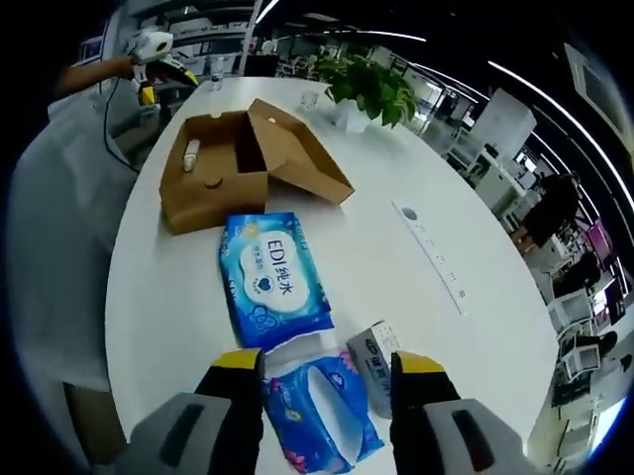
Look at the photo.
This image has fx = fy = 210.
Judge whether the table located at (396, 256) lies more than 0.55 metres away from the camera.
No
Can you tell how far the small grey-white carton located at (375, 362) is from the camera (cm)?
Estimated at 20.0 centimetres.
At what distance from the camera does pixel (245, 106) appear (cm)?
Approximately 62.2 centimetres.
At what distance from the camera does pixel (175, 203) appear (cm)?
Roughly 22.1 centimetres.
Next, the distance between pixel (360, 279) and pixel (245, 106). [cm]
I'd say 78.4 centimetres.
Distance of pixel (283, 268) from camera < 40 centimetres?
Yes
